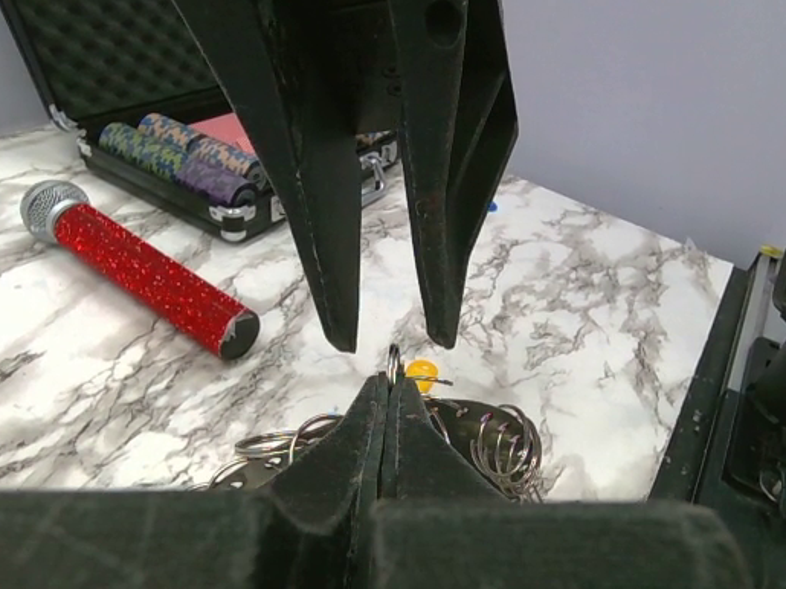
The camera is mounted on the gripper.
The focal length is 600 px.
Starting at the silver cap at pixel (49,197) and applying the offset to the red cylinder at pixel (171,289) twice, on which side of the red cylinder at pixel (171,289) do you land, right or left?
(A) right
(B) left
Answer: A
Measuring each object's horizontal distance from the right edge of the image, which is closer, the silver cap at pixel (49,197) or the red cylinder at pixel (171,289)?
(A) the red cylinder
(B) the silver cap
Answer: A
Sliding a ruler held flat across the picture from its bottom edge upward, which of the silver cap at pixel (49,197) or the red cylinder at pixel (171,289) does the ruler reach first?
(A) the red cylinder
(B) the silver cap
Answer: A
